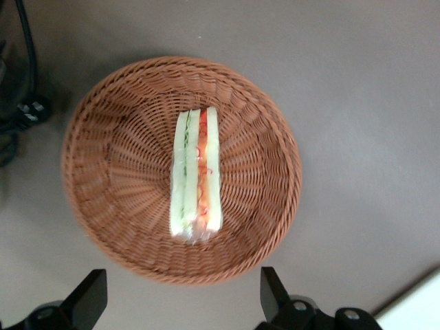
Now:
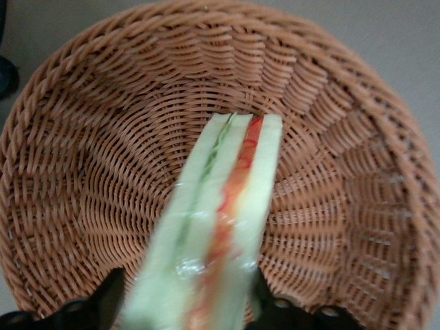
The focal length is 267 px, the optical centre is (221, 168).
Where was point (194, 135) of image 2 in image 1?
[171, 125]
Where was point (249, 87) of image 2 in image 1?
[197, 93]
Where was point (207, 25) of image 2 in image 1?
[168, 70]
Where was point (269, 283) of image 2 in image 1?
[231, 204]
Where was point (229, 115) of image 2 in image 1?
[188, 111]
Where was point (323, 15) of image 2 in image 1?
[231, 48]
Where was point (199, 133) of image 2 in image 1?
[174, 123]
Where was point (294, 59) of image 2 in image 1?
[216, 82]
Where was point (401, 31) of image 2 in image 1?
[274, 53]
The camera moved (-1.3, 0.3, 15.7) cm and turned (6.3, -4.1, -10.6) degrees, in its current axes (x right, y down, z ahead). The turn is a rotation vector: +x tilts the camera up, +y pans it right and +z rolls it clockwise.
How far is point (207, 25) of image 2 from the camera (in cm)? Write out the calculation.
In image 1: (168, 70)
Lens distortion: small
Without the rotation = (168, 70) rotated by (-6.3, 4.1, 10.6) degrees = (204, 97)
Parallax in y = 97 - 25 = 72 px
Pixels from centre = 97 - 168 = -71 px
Depth = (focal length * move down - pixels from centre * move ahead) / parallax = (267 * 0.3 - (-71) * 15.7) / 72 = (80.1 - (-1114.7)) / 72 = 1194.8 / 72 = 16.6 cm
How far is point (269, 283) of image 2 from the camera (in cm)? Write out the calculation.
In image 1: (231, 204)
Lens distortion: small
Without the rotation = (231, 204) rotated by (-6.3, 4.1, 10.6) degrees = (241, 238)
Parallax in y = 238 - 283 = -45 px
Pixels from centre = 238 - 168 = 70 px
Depth = (focal length * move down - pixels from centre * move ahead) / parallax = (267 * 0.3 - 70 * 15.7) / (-45) = (80.1 - 1099) / (-45) = -1018.9 / (-45) = 22.6 cm
